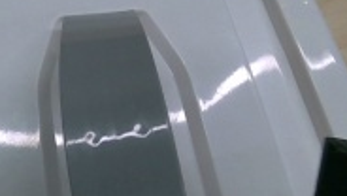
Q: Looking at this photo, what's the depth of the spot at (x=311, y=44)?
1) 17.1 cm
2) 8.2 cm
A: 1
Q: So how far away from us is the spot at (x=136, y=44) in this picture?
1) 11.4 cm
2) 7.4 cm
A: 1
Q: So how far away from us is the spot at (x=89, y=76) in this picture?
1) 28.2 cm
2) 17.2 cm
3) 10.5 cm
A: 3
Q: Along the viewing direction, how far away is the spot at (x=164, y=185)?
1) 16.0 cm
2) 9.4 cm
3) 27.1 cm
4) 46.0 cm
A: 2
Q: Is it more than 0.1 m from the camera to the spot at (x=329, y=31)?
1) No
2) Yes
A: 2
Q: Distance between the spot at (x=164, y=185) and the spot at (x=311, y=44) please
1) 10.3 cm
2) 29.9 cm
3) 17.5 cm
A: 1
